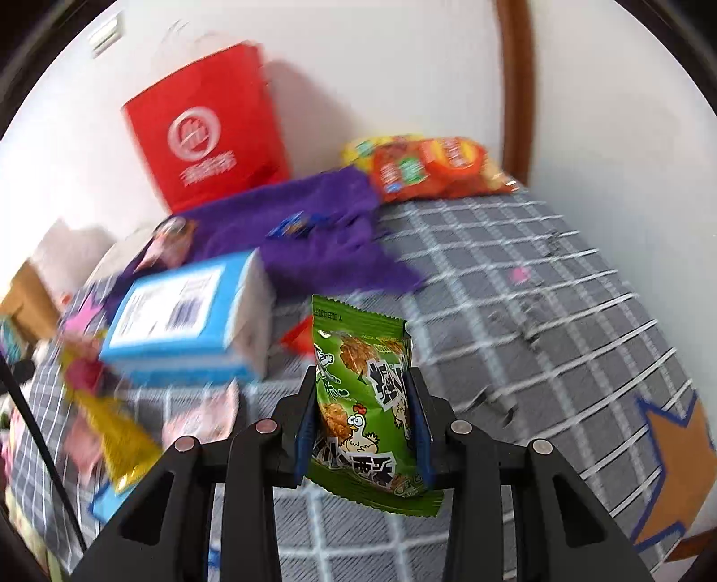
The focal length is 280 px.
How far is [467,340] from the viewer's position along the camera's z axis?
7.49 inches

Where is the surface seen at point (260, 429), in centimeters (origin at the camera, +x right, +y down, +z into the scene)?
(-3.2, 3.9, 7.5)

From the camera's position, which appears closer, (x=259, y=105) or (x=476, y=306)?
(x=476, y=306)

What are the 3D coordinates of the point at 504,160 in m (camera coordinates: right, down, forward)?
(0.317, -0.328, 0.504)

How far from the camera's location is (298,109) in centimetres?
40.2

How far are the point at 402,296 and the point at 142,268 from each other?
1.085 feet

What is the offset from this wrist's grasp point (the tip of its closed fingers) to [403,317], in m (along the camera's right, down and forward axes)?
(0.029, -0.026, 0.085)

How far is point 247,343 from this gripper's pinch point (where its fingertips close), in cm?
9.2

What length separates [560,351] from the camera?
0.552ft

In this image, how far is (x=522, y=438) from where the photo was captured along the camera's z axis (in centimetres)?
13.3

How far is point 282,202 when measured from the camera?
1.197 ft

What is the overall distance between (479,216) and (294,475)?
328mm

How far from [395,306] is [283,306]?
9.8 centimetres

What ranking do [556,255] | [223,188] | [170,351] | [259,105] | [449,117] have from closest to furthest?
1. [170,351]
2. [556,255]
3. [259,105]
4. [223,188]
5. [449,117]

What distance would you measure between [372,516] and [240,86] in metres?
0.477

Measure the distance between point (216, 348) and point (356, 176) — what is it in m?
0.277

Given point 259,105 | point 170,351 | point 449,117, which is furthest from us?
point 449,117

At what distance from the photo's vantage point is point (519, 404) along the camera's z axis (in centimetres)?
14.9

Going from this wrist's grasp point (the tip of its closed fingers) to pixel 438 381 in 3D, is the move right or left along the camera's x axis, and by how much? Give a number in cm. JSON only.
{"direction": "right", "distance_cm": 4.8}

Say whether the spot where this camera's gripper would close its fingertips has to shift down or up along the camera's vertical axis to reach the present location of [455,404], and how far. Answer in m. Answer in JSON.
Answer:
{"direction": "down", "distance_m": 0.026}

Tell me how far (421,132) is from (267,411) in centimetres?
54.4

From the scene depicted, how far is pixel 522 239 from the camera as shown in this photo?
10.54 inches

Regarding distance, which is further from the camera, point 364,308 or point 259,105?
point 259,105

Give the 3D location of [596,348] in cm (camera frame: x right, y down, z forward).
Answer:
(18.7, 3.5, 16.1)

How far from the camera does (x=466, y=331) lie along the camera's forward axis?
0.195 m

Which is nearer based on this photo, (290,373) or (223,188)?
(290,373)

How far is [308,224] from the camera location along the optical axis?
30.0 centimetres
